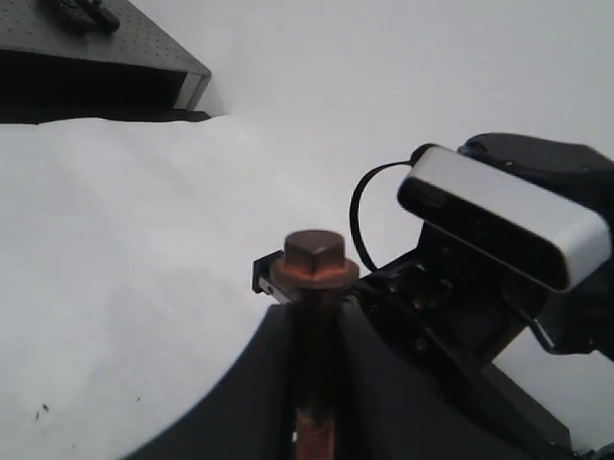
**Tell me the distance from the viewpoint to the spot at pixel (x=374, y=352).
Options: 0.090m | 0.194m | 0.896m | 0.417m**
0.090m

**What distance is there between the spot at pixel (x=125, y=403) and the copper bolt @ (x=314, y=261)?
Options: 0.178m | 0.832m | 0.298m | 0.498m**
0.298m

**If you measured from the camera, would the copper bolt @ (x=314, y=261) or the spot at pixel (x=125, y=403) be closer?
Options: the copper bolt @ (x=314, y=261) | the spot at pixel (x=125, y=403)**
the copper bolt @ (x=314, y=261)

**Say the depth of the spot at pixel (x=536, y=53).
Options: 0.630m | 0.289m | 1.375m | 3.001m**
0.630m

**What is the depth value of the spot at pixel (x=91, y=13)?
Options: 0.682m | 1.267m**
0.682m

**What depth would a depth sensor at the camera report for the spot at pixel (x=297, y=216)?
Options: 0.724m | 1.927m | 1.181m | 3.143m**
0.724m

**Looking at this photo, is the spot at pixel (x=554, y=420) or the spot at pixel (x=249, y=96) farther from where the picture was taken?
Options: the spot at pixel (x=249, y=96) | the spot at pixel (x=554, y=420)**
the spot at pixel (x=249, y=96)

